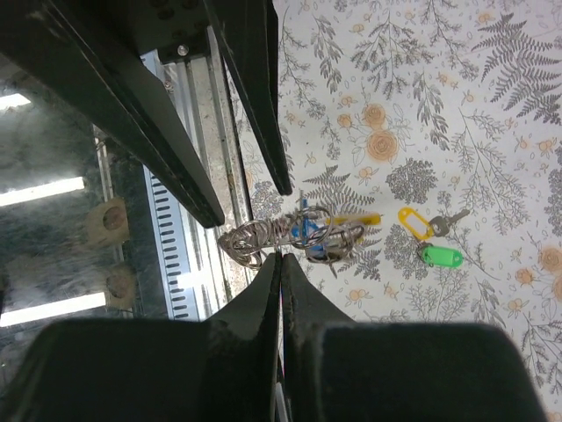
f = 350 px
How far is point (435, 247) from me, looking through this camera?
Answer:
Roughly 42.6 cm.
So how far away from us is point (454, 304) in this picture?
Answer:
Roughly 42.4 cm.
how far away is point (534, 90) from the camera in this shot
Answer:
Roughly 43.0 cm.
What distance separates point (167, 202) from point (454, 304)?
Answer:
Roughly 39.1 cm.
Point (55, 204) closer than 68 cm to the lens?
Answer:
Yes.
Tell me the distance from the viewpoint to point (285, 25).
Answer:
Roughly 45.8 cm.
